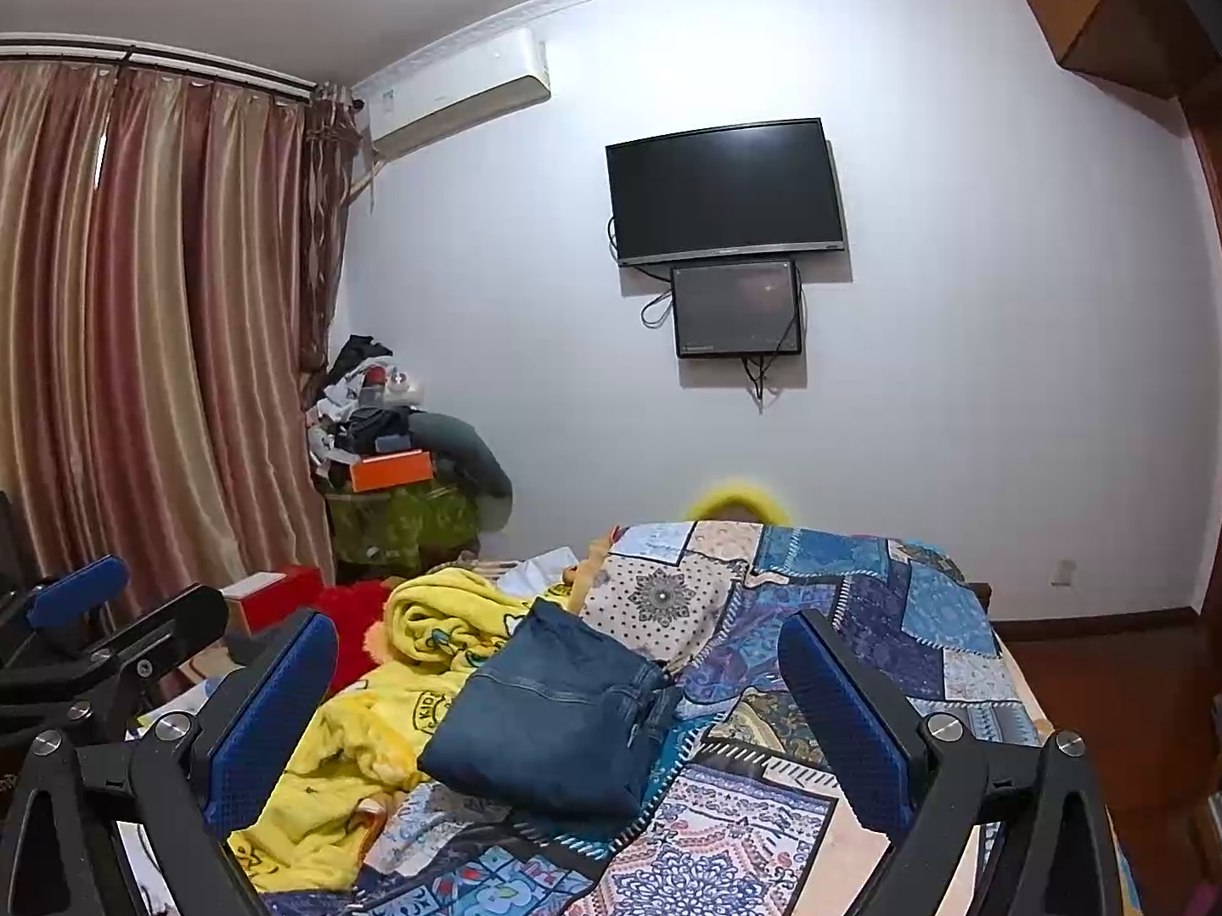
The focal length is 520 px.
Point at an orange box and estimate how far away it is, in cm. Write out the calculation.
Pixel: (379, 472)
Endpoints: (350, 477), (432, 463)
Span in pixels = √((432 - 350)² + (477 - 463)²) = 83 px
Real span ≈ 26.0 cm
Distance from the camera = focal length × real span / span in pixels = 520 × 26.0 / 83 = 162.9 cm
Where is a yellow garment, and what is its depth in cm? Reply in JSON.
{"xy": [449, 618], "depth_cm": 70.9}
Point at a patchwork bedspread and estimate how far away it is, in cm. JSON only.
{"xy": [482, 905], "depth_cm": 32.1}
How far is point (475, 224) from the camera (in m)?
1.739
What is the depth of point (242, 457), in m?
1.453
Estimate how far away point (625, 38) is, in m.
1.315
